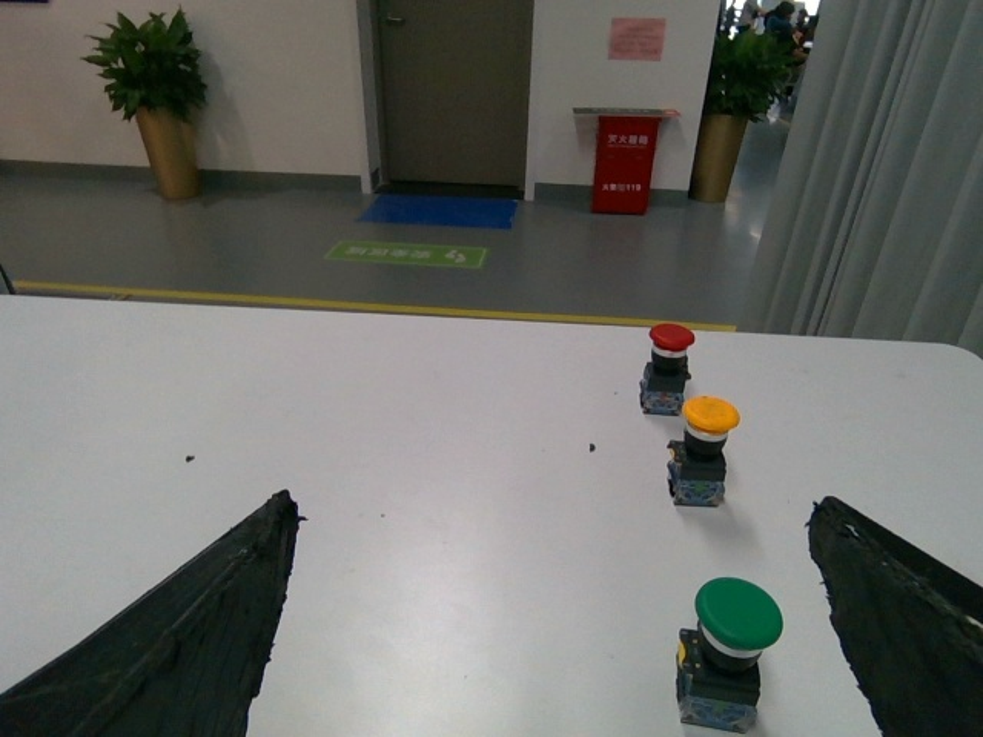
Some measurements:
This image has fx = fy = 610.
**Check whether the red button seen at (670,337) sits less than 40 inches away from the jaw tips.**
Yes

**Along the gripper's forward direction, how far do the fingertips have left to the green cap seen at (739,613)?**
Roughly 10.1 centimeters ahead of the tips.

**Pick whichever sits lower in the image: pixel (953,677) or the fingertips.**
In the image, pixel (953,677) appears lower than the fingertips.

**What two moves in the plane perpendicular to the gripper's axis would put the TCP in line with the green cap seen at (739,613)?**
To line the gripper up with the green cap seen at (739,613) in its own frame, it should move 9.9 centimeters to the right and 15.1 centimeters down.

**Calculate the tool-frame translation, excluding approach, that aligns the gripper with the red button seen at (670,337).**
To center the red button seen at (670,337) on the tool axis, the gripper moves 13.6 centimeters to the right and 15.4 centimeters down.

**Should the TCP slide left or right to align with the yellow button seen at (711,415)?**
Easy: right.

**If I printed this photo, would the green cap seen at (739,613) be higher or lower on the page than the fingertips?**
In the photo, the green cap seen at (739,613) appears lower than the fingertips.

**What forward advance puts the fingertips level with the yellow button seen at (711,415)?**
Roughly 25.9 centimeters ahead of the tips.

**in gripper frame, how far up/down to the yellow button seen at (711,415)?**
For the arm to point straight at the yellow button seen at (711,415), its up/down shift in the gripper's frame is 15.3 centimeters down.

